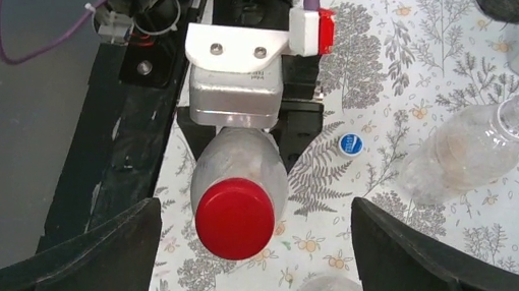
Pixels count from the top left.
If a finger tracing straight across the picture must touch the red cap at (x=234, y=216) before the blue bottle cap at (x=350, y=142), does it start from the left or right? left
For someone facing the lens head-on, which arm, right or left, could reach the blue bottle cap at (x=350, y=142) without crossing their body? left
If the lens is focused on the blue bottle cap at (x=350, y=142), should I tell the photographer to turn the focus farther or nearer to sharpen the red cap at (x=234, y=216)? nearer
